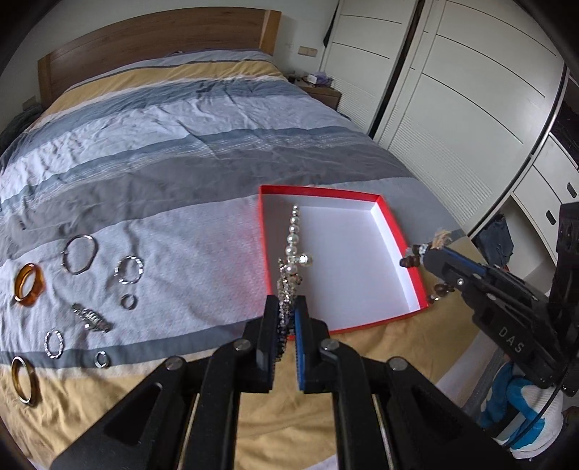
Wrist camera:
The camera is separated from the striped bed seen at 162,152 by 39.2 centimeters.
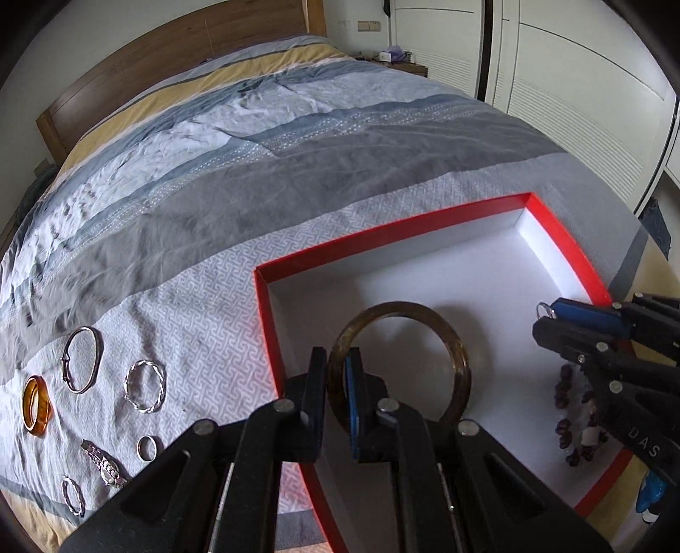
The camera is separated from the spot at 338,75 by 56.8 centimeters.
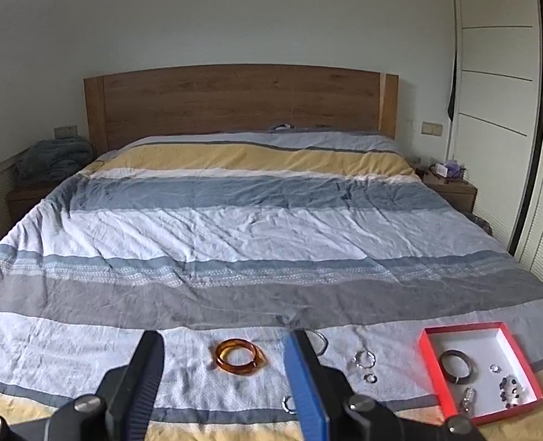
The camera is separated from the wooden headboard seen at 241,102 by 185.6 centimeters.
